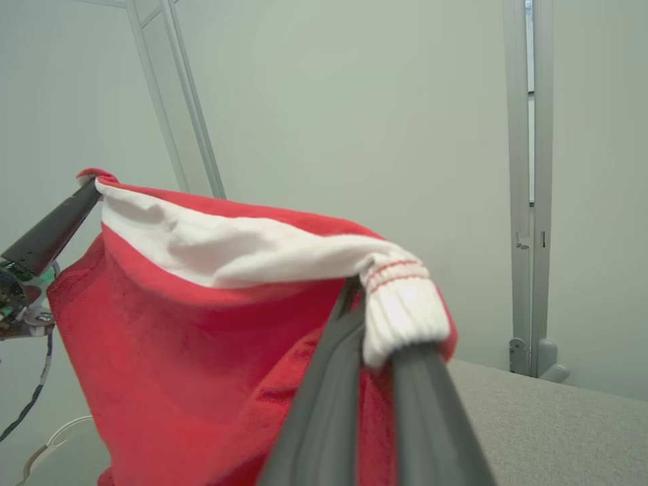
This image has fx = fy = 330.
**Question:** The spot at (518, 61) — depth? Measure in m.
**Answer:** 0.486 meters.

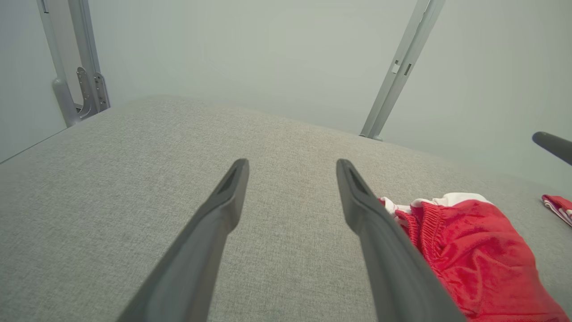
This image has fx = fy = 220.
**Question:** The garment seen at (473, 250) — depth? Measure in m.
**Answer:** 0.190 meters.

